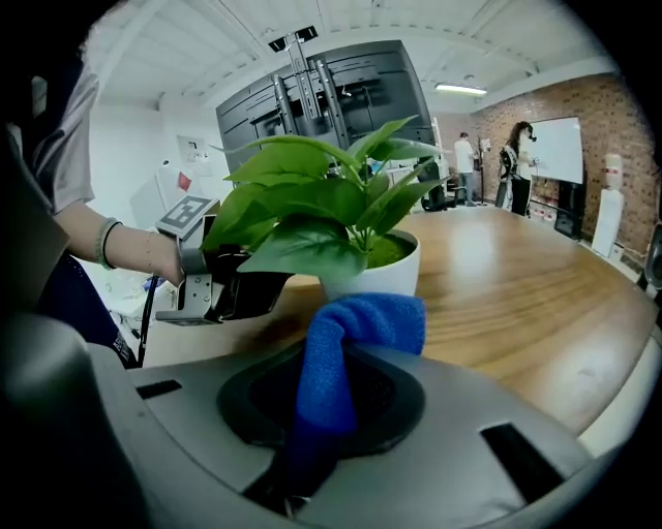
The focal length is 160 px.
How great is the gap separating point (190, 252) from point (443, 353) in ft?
0.81

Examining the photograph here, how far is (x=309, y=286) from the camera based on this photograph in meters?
0.26

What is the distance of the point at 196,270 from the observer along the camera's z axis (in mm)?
134

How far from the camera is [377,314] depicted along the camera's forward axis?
3.94 inches

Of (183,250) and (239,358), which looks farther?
(183,250)

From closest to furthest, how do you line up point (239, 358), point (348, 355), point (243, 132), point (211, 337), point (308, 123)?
point (239, 358) → point (348, 355) → point (211, 337) → point (308, 123) → point (243, 132)

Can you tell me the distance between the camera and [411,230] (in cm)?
37.3

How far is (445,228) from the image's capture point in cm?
33.5

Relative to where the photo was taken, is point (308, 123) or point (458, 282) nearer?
point (458, 282)

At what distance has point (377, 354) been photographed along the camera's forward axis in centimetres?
7.7

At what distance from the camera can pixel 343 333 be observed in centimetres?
9.6

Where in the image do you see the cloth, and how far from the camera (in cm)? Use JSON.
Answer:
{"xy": [327, 370], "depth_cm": 8.0}

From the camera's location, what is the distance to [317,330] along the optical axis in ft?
0.31

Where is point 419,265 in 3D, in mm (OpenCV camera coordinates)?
(147, -1, 232)

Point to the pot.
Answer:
[378, 274]

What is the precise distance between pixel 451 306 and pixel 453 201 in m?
2.37

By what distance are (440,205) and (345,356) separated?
7.876ft

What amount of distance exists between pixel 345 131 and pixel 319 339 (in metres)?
0.74

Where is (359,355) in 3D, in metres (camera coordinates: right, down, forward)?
(0.017, 0.051, 0.080)
